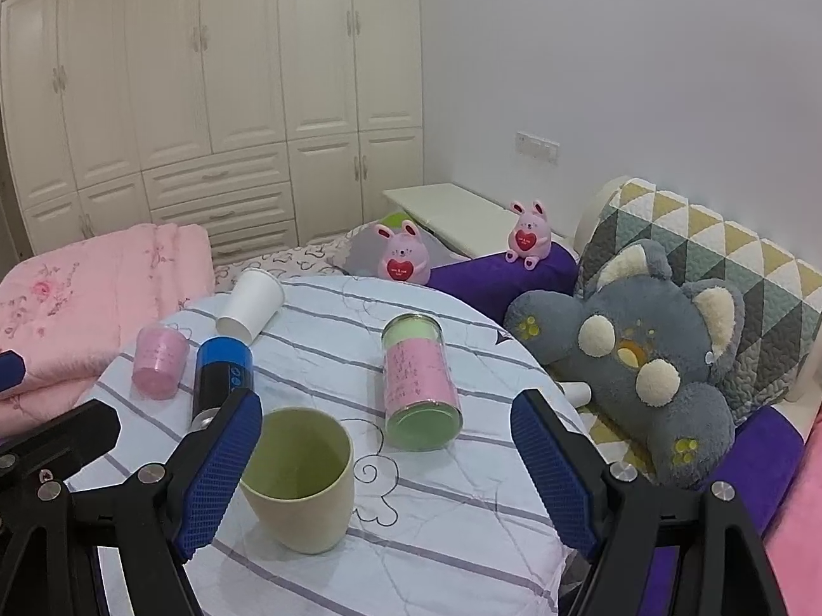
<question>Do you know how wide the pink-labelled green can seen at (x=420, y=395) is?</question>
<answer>Somewhere near 6.0 cm.</answer>
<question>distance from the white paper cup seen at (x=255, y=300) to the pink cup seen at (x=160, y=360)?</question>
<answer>They're about 14.6 cm apart.</answer>
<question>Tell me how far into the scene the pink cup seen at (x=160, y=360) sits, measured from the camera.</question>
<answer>Maybe 37.9 cm.</answer>
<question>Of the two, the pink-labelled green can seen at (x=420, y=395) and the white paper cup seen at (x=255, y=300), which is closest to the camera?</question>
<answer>That would be the pink-labelled green can.</answer>
